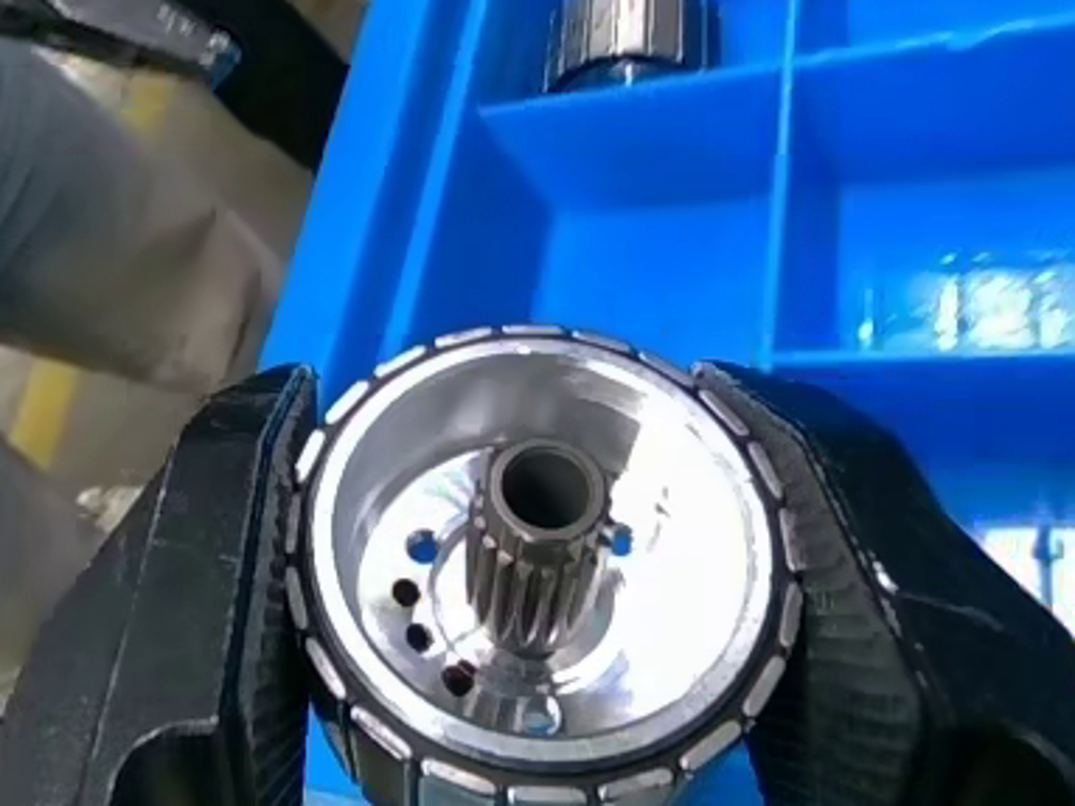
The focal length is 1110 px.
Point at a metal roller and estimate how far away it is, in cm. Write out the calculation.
Location: (548, 599)
Endpoints: (301, 634), (783, 556)
Size in pixels = √((783 - 301)² + (634 - 556)²) = 488 px
Physical size ≈ 3.3 cm
Depth = focal length × physical size / size in pixels = 1110 × 3.3 / 488 = 7.5 cm
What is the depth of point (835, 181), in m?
0.183
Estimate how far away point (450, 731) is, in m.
0.071
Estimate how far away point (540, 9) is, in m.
0.212
